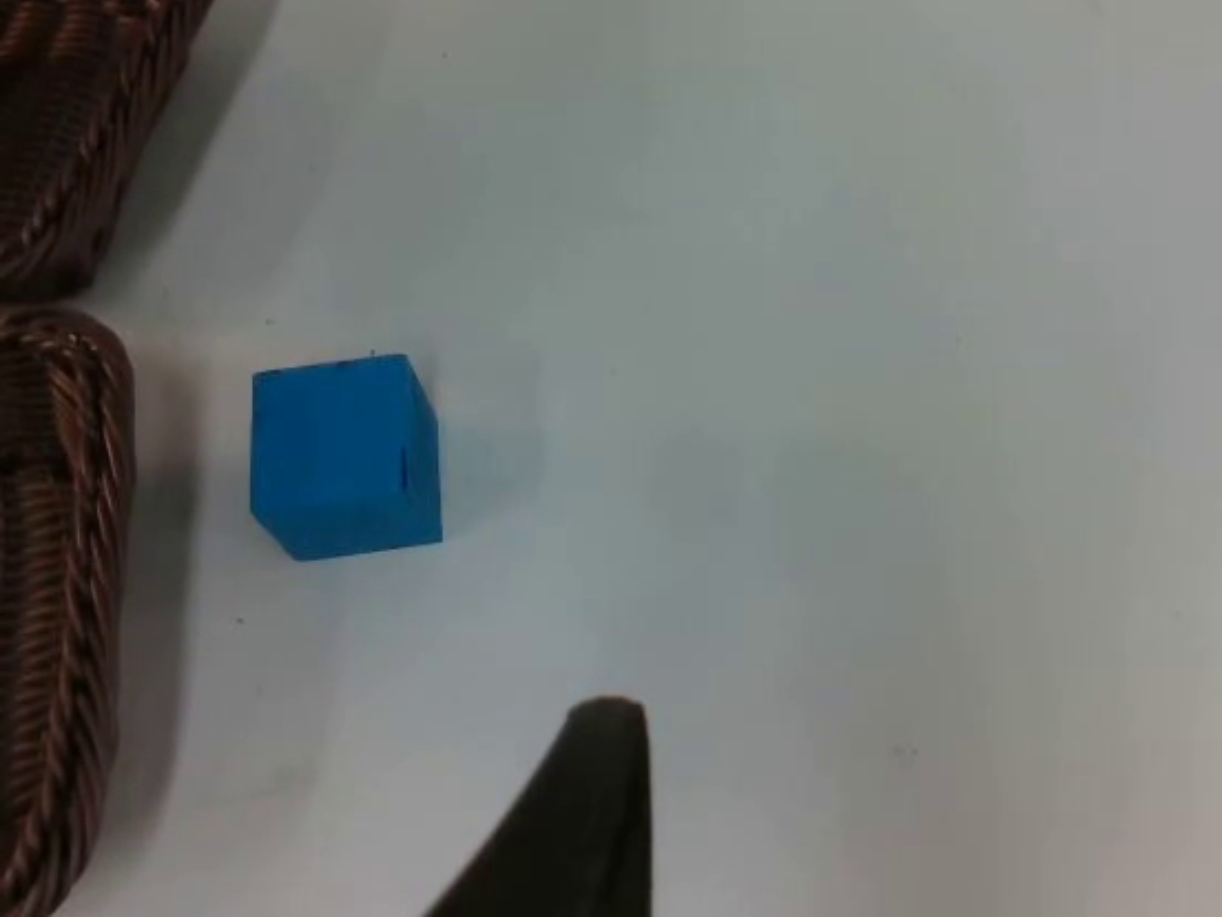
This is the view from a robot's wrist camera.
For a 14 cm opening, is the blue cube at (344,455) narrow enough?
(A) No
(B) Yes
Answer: (B) Yes
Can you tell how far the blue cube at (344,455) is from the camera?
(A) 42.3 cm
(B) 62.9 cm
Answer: (A) 42.3 cm
